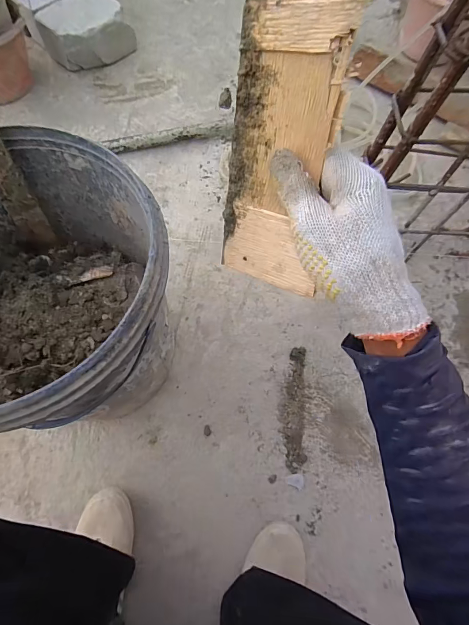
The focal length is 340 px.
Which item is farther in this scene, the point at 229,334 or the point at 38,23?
the point at 38,23

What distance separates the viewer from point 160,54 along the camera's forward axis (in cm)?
91.0

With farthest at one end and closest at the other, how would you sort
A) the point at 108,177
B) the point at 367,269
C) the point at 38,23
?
the point at 38,23 > the point at 108,177 > the point at 367,269

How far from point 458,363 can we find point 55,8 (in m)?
1.221

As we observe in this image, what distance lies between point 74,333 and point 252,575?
417 millimetres

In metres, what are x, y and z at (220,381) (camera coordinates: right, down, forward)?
(-0.028, 0.129, 0.646)

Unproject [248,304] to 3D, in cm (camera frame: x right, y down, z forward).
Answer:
(2.8, -1.8, 70.0)

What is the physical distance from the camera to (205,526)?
566mm

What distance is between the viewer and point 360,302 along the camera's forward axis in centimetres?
22.9

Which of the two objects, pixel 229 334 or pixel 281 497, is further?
pixel 229 334

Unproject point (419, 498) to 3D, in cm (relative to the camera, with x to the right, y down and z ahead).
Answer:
(13.3, 13.4, 25.9)

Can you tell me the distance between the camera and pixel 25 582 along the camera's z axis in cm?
34.5

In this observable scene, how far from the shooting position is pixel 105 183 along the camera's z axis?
1.317 feet

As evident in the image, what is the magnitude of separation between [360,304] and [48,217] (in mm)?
451

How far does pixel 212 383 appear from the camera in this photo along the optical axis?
0.643 metres

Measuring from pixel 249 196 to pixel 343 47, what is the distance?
0.390 feet

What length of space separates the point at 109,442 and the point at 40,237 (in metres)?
0.360

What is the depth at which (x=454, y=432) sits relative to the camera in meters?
0.236

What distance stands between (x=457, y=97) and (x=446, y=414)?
962 millimetres

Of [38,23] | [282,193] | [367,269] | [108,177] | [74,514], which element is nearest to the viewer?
[367,269]

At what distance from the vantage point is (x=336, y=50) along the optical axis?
213 mm

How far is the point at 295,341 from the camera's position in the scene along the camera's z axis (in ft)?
2.235

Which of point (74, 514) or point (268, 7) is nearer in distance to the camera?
point (268, 7)
